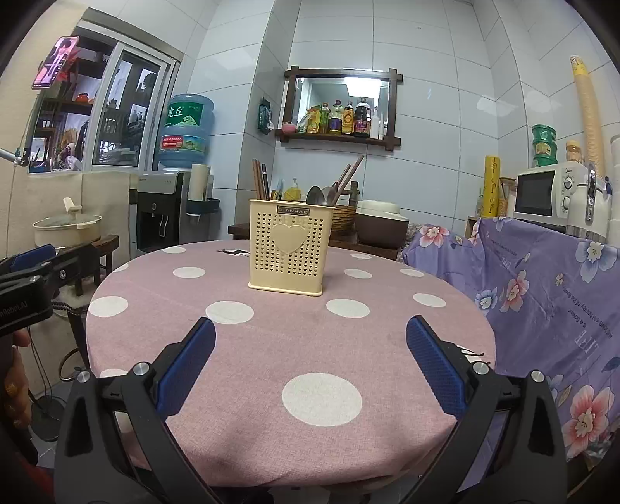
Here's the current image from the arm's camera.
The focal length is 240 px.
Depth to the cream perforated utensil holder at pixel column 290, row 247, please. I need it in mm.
393 mm
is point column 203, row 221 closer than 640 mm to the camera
nope
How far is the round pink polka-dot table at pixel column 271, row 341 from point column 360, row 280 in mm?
303 mm
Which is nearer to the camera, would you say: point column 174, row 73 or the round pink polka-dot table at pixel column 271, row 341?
the round pink polka-dot table at pixel column 271, row 341
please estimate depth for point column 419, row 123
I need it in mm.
1204 mm
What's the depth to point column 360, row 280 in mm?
519 mm
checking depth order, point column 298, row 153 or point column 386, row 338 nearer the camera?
point column 386, row 338
